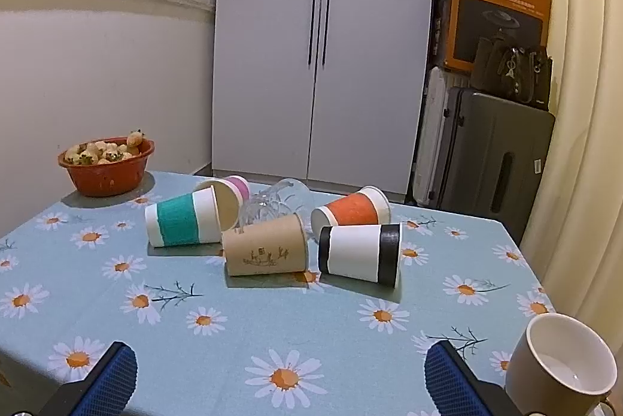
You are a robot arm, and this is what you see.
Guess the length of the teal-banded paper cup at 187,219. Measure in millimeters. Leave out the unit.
91

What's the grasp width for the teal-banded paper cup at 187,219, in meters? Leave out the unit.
0.059

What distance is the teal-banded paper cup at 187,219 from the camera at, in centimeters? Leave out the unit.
43.7

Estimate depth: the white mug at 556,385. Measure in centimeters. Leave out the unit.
19.6

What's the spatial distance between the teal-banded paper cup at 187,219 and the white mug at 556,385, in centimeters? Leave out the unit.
41.6

